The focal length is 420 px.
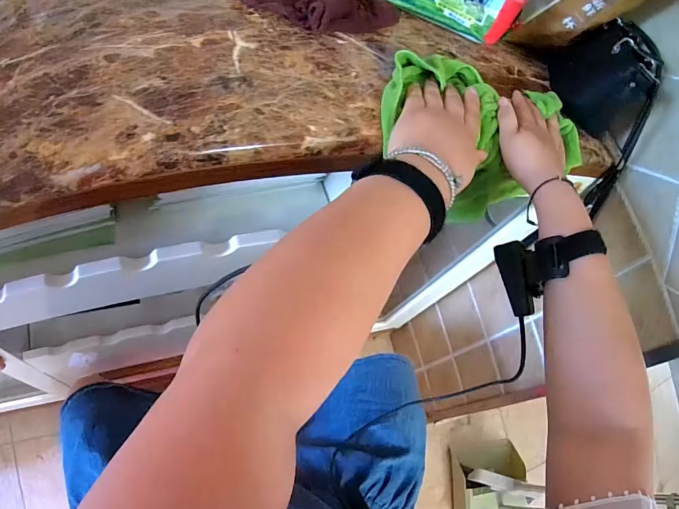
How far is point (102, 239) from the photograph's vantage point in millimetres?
453

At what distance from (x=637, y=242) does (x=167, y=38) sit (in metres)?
0.659

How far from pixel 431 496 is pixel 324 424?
710mm

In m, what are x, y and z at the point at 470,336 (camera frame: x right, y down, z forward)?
(0.313, 0.183, 0.941)

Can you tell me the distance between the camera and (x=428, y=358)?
110.0cm

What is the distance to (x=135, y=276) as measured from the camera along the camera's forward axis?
16.36 inches

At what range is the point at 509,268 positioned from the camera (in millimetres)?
371

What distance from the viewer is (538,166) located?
353 millimetres

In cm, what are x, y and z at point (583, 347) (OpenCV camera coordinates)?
(18.3, 5.9, 26.5)

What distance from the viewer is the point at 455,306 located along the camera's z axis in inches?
38.20

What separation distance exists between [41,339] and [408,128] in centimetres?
66.1

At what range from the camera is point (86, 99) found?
0.923ft

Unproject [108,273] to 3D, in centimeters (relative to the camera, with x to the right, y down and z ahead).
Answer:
(-24.6, 1.2, 39.7)

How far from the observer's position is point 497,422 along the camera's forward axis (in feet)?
4.101

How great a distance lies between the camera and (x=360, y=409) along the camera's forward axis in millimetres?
592
